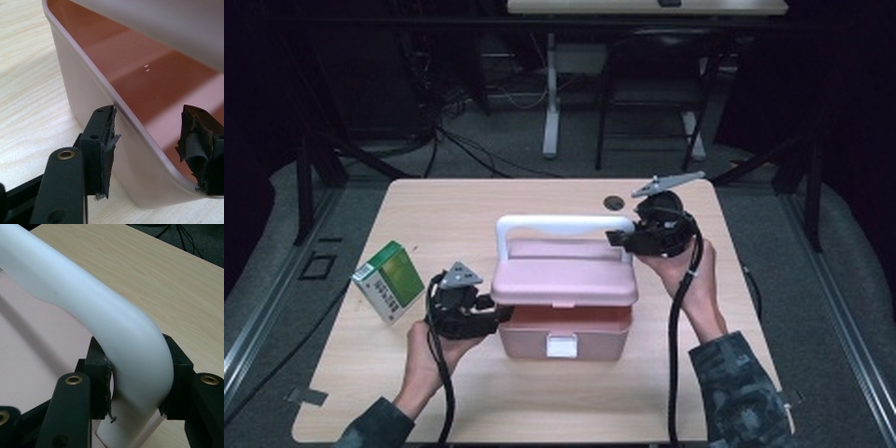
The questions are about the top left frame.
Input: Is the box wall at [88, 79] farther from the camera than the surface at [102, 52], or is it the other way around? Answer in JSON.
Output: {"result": "surface at [102, 52]"}
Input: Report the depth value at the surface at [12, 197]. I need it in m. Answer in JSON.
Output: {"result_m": 0.065}
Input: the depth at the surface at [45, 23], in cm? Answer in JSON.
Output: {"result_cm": 30.3}
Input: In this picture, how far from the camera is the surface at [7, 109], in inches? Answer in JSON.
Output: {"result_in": 9.1}
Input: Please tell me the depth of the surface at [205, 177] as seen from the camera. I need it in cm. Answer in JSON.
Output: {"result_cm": 7.2}
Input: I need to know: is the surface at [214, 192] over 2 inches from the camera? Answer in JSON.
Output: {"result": true}
